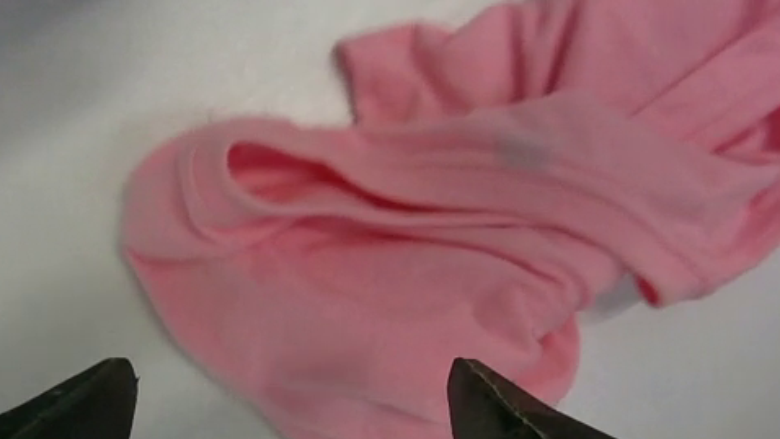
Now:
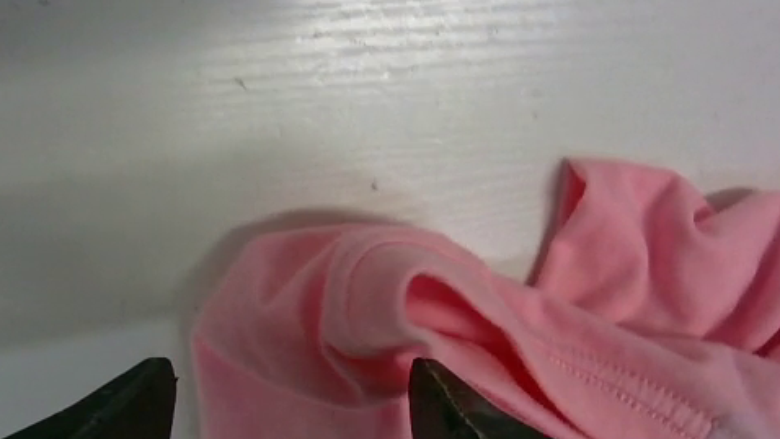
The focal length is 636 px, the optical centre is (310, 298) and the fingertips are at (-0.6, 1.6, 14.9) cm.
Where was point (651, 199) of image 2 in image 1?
[408, 46]
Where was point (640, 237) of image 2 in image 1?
[411, 71]
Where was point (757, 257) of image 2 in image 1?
[506, 45]
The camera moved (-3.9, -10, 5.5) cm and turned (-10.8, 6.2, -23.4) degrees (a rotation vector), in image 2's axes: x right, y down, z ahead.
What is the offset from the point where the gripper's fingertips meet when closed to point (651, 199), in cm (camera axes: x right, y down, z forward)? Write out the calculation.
Same point in image 1: (408, 46)
Lens distortion: small
With the camera's turn undone = (408, 46) rotated by (10.8, -6.2, 23.4) degrees = (469, -43)
Shift in y = -43 - 199 = -242 px
Pixels from centre = -43 - 298 = -341 px
Depth = (focal length × move down - pixels from centre × move ahead) / shift = (636 × (-10) - (-341) × 5.5) / (-242) = (-6360 - (-1875.5)) / (-242) = -4484.5 / (-242) = 18.5 cm
Right of the camera ≈ 10.1 cm
Down from the camera ≈ -2.9 cm
From the fingertips = (right, down, depth) - fingertips = (10.1, -2.9, 18.5) - (-0.6, 1.6, 14.9) = (10.7, -4.5, 3.6) cm
Would closing now pinch that exact spot? no
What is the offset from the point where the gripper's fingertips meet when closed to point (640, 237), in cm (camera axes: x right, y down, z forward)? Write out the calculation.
Same point in image 1: (411, 71)
Lens distortion: small
With the camera's turn undone = (411, 71) rotated by (10.8, -6.2, 23.4) degrees = (460, -15)
Shift in y = -15 - 237 = -252 px
Pixels from centre = -15 - 298 = -313 px
Depth = (focal length × move down - pixels from centre × move ahead) / shift = (636 × (-10) - (-313) × 5.5) / (-252) = (-6360 - (-1721.5)) / (-252) = -4638.5 / (-252) = 18.4 cm
Right of the camera ≈ 9.7 cm
Down from the camera ≈ -1.8 cm
From the fingertips = (right, down, depth) - fingertips = (9.7, -1.8, 18.4) - (-0.6, 1.6, 14.9) = (10.3, -3.4, 3.5) cm
Would closing now pinch that exact spot? no
